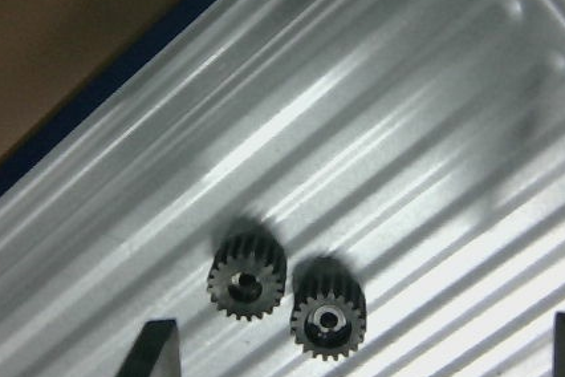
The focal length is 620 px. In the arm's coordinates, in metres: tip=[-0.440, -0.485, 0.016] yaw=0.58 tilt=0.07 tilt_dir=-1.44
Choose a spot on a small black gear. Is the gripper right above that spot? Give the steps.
Small black gear: pixel (248, 272)
Going straight down, the gripper lands at: (360, 311)
Offset right in the picture ≈ -0.030 m
Offset up in the picture ≈ 0.013 m
Picture right, in the arm's axes = (cos(yaw), sin(yaw)) = (cos(0.58), sin(0.58)) = (0.836, 0.548)
Picture up, in the arm's axes = (-sin(yaw), cos(yaw)) = (-0.548, 0.836)
Move = offset right × picture right + offset up × picture up = -0.030 × (0.836, 0.548) + 0.013 × (-0.548, 0.836) = (-0.032, -0.006) m
New position = tip + move = (-0.440, -0.485) + (-0.032, -0.006) = (-0.472, -0.491) m
Distance to move = √((-0.032)² + (-0.006)²) = 0.033 m
Lined up (within 0.02 m)? 0.033 ≥ 0.02, so no
